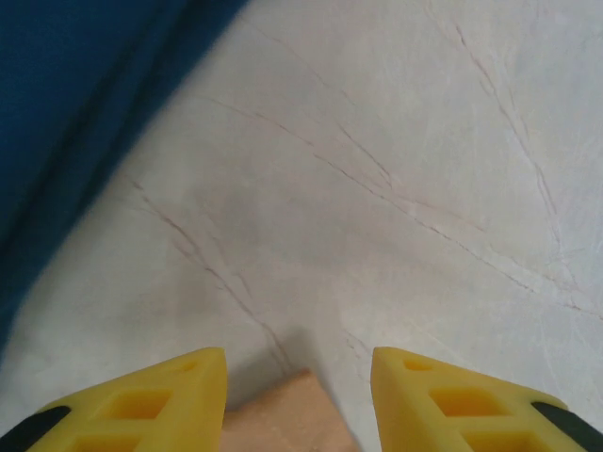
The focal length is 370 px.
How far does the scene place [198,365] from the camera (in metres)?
0.08

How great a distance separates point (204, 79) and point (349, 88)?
4.4 cm

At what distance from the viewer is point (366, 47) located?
0.381 feet

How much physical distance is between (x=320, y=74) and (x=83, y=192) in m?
0.08

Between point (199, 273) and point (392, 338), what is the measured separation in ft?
0.21

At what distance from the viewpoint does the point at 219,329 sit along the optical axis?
108 mm

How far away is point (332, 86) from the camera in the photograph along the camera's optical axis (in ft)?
0.37

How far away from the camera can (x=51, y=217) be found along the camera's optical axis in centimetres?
9.4

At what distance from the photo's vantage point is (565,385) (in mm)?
136

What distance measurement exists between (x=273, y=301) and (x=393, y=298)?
3.9 centimetres

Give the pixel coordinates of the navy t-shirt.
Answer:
(66, 104)

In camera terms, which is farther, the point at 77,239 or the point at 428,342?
the point at 428,342

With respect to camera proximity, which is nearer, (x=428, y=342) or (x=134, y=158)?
(x=134, y=158)

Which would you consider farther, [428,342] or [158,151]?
[428,342]

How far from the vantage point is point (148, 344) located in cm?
10.4

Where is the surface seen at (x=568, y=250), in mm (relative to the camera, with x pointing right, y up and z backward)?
(101, -9, -135)

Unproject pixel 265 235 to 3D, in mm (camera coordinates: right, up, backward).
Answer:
(-9, -3, -110)

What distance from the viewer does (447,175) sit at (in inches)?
4.86
